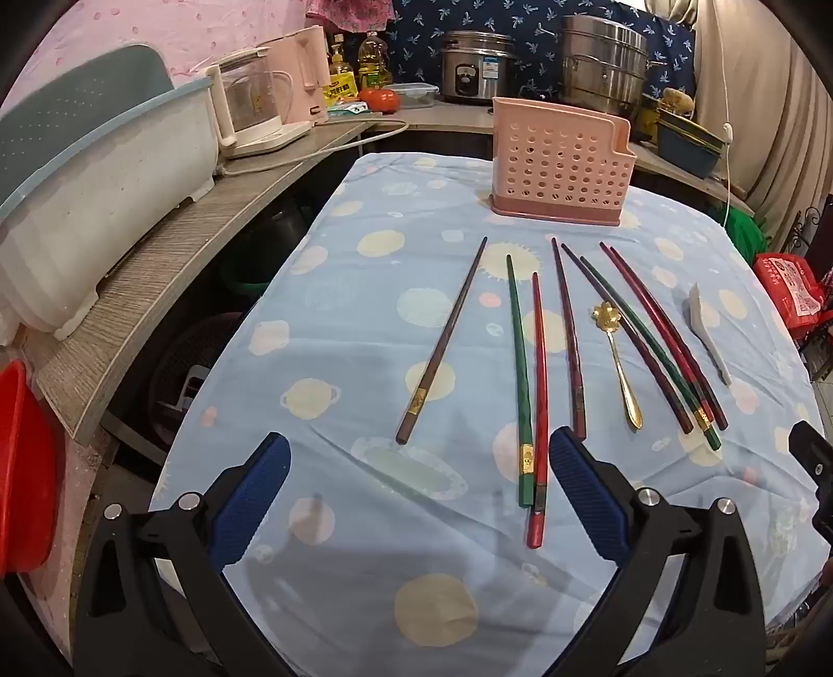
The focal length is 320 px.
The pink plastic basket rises 13.9 cm from the table.
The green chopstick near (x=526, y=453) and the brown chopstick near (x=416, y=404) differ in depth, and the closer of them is the green chopstick.
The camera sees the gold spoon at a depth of 24.5 cm.
